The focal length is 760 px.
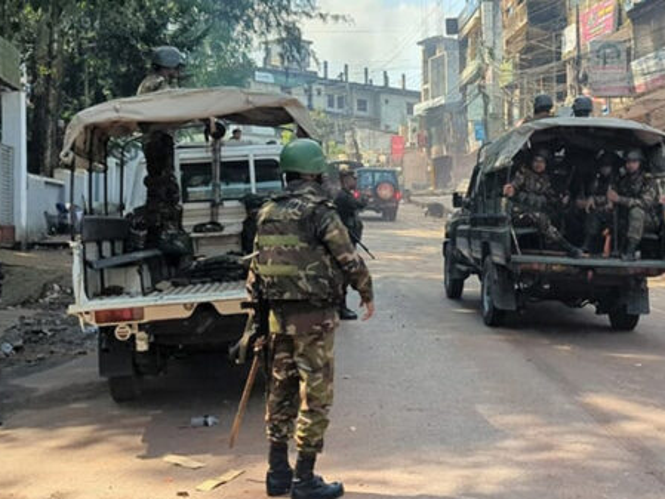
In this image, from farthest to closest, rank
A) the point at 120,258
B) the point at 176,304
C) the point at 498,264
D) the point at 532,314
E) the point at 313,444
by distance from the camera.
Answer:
the point at 532,314
the point at 498,264
the point at 120,258
the point at 176,304
the point at 313,444

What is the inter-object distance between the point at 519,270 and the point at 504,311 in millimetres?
900

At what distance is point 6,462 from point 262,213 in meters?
2.24

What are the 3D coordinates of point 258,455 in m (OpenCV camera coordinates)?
(-0.44, 1.24, 4.56)

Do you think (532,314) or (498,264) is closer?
(498,264)

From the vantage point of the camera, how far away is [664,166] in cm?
847

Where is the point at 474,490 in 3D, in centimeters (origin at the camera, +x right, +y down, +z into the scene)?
(73, 124, 390)

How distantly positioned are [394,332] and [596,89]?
60.2 feet

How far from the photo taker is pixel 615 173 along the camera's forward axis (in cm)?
914

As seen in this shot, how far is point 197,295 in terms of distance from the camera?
5278 millimetres

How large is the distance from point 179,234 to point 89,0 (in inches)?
267

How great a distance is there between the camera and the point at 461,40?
5367 centimetres

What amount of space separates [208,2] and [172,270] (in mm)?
22794

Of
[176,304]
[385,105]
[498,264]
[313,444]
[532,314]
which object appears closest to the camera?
[313,444]

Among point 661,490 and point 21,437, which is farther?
point 21,437

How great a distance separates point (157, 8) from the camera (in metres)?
20.5

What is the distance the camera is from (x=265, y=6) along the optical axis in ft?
93.4

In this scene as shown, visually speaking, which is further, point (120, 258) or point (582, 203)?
point (582, 203)

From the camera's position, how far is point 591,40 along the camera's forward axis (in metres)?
28.8

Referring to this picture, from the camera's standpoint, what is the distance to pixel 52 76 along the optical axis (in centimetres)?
1927

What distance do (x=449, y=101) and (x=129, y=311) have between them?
52912mm

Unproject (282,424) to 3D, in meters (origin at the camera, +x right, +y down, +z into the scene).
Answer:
(-0.26, 0.90, 3.93)

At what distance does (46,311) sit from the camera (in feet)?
33.9
